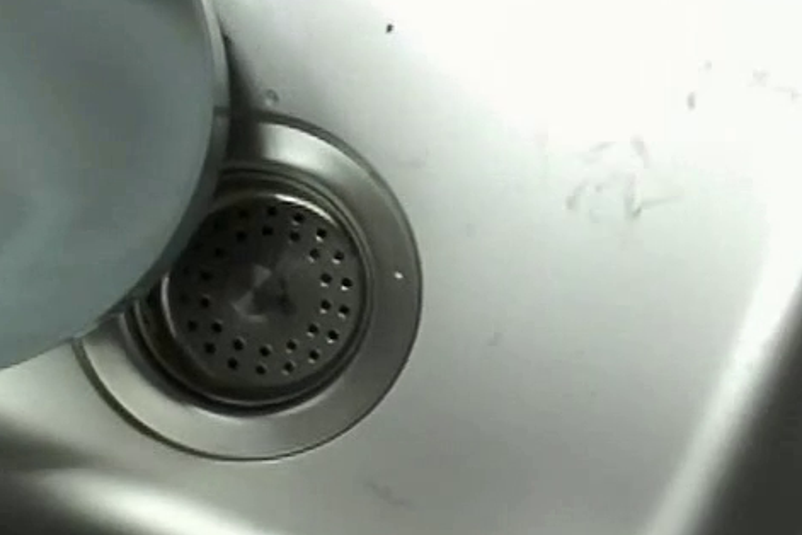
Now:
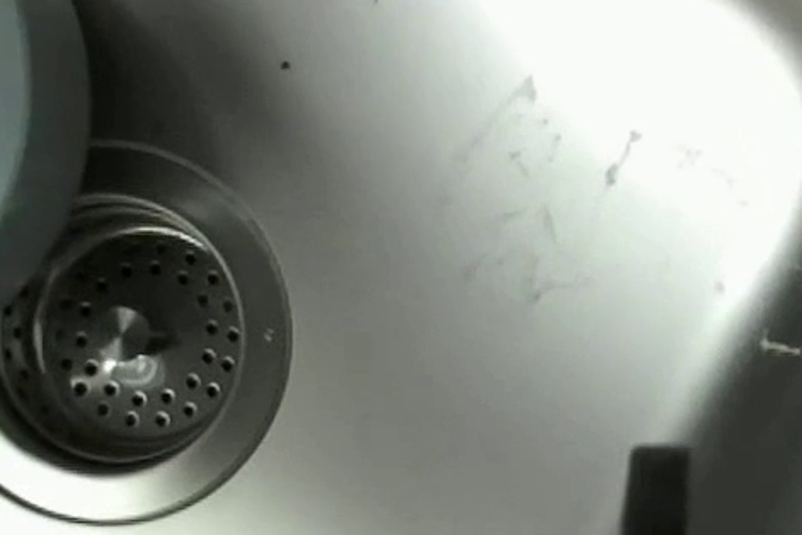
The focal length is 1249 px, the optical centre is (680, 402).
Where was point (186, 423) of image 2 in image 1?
[317, 365]
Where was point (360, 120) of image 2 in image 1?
[461, 72]
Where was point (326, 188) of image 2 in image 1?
[436, 136]
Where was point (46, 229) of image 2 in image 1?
[206, 191]
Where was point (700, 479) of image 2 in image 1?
[796, 357]
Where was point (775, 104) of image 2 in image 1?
out of view
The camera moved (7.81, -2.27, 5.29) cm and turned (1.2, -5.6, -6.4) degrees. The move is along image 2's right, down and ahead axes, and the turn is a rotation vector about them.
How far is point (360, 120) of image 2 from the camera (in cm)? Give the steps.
In image 1: (461, 72)
Lens distortion: small
Corrected for the turn = (461, 72) rotated by (-1.2, 5.6, 6.4) degrees = (622, 88)
Disparity in x = 622 − 360 = 262 px
Pixels from centre = 622 − 680 = -58 px
Depth = (focal length × move right − pixels from centre × move ahead) / disparity = (1249 × 7.81 − (-58) × 5.29) / 262 = (9754.69 − (-306.82)) / 262 = 10061.51 / 262 = 38.4 cm
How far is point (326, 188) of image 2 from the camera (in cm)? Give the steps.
In image 1: (436, 136)
Lens distortion: small
Corrected for the turn = (436, 136) rotated by (-1.2, 5.6, 6.4) degrees = (590, 148)
Disparity in x = 590 − 326 = 264 px
Pixels from centre = 590 − 680 = -90 px
Depth = (focal length × move right − pixels from centre × move ahead) / disparity = (1249 × 7.81 − (-90) × 5.29) / 264 = (9754.69 − (-476.1)) / 264 = 10230.79 / 264 = 38.8 cm
